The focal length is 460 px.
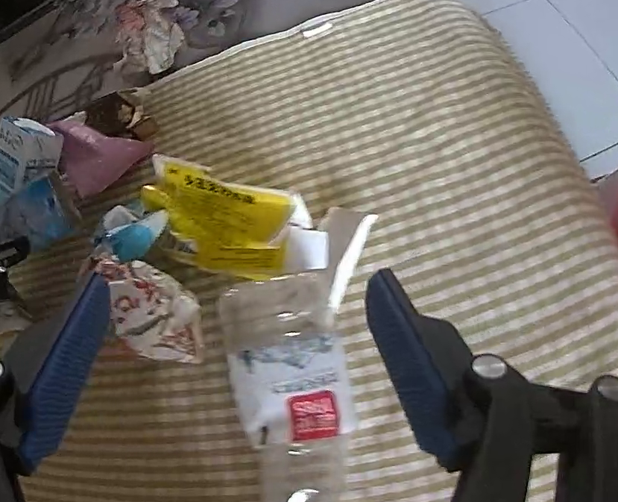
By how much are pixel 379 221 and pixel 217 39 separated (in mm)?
258

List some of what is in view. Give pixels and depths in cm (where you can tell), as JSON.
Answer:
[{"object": "striped mat", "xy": [429, 139], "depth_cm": 29.9}, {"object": "clear plastic bottle", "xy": [298, 408]}]

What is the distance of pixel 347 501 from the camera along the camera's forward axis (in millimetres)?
229

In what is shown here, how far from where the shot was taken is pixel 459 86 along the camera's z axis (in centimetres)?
30.7

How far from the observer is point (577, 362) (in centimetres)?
22.0

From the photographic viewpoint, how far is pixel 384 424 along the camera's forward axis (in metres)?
0.242

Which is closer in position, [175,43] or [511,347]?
[511,347]

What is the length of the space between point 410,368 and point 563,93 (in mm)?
1276

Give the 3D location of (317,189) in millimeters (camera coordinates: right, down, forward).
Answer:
(6, -42, 310)

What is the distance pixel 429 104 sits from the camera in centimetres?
30.9

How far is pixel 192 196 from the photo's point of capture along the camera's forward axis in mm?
282

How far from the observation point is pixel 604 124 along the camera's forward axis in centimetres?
101.3

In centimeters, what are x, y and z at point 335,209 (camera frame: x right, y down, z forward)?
(1.8, -2.6, 30.0)

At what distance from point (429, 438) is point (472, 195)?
0.719 ft

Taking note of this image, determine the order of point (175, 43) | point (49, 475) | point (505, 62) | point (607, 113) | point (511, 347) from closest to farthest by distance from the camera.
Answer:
1. point (511, 347)
2. point (49, 475)
3. point (505, 62)
4. point (175, 43)
5. point (607, 113)

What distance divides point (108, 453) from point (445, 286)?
0.242 metres

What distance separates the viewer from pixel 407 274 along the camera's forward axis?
0.272 metres

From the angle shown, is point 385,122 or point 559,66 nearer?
point 385,122
